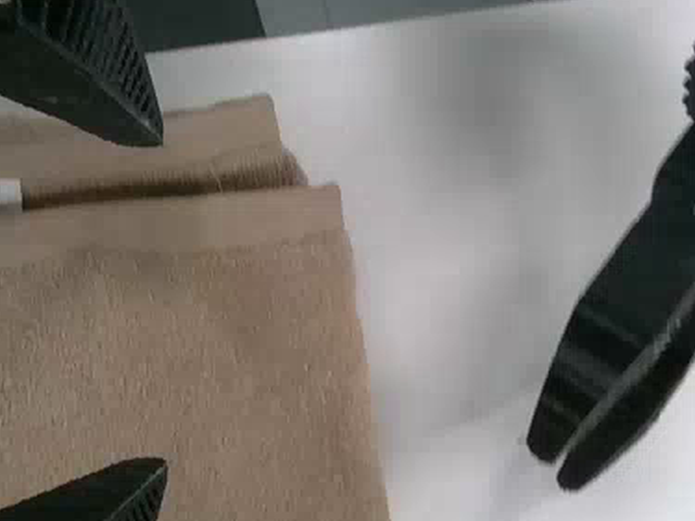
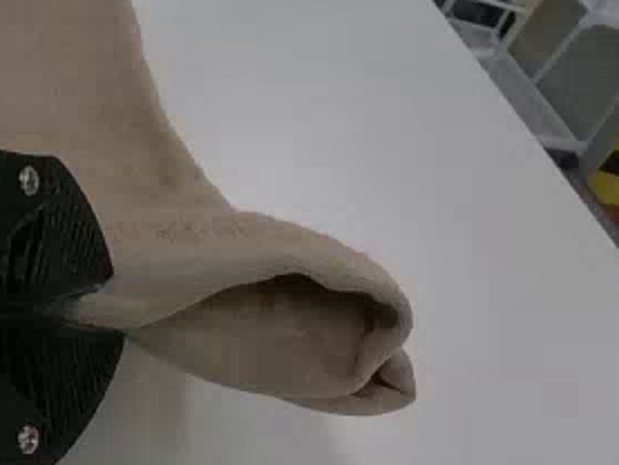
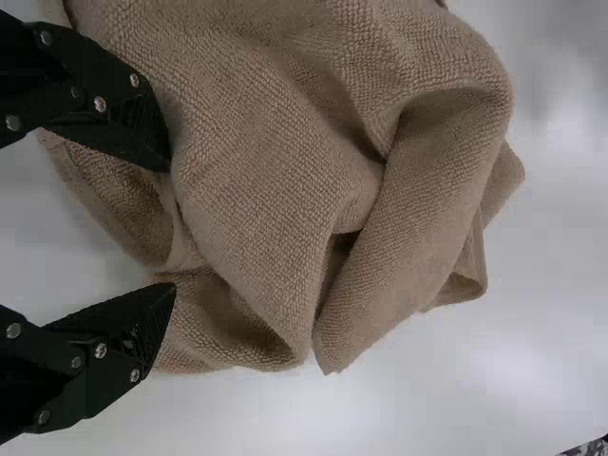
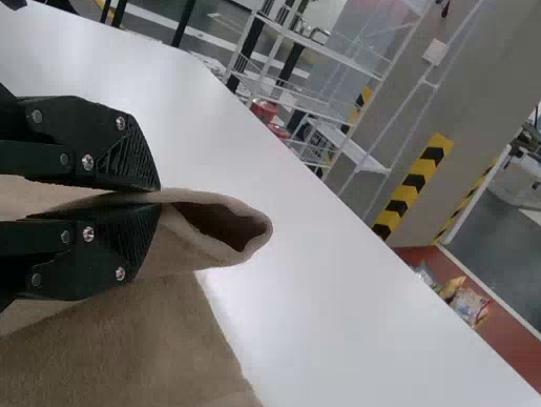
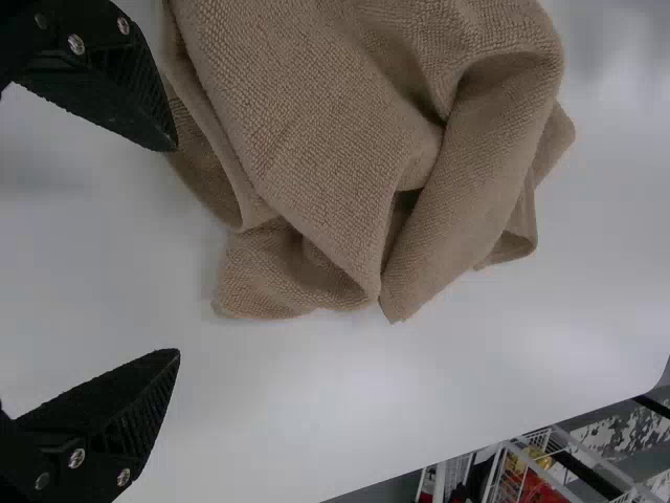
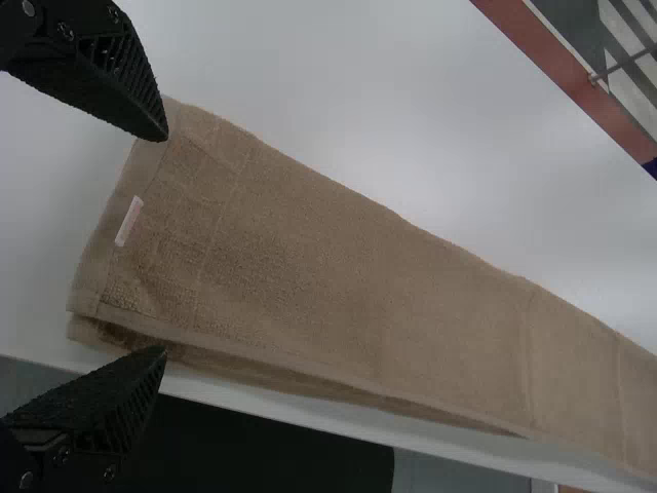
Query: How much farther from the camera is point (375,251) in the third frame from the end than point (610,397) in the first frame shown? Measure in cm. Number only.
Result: 38.6
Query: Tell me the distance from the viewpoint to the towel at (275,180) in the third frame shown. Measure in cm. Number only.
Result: 16.8
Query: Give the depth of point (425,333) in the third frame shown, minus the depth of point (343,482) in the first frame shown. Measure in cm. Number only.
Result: 5.2
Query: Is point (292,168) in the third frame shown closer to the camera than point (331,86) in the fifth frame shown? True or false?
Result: True.
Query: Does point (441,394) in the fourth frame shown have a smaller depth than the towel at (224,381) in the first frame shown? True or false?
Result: False.
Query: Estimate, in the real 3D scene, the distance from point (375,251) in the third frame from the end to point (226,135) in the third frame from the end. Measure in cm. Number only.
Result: 33.2
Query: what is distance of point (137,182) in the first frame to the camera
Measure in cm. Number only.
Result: 27.2
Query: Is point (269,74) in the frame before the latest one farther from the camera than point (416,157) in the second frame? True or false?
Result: False.
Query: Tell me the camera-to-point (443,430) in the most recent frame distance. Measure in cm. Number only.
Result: 35.2
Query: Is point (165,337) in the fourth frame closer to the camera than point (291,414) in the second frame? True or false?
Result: True.
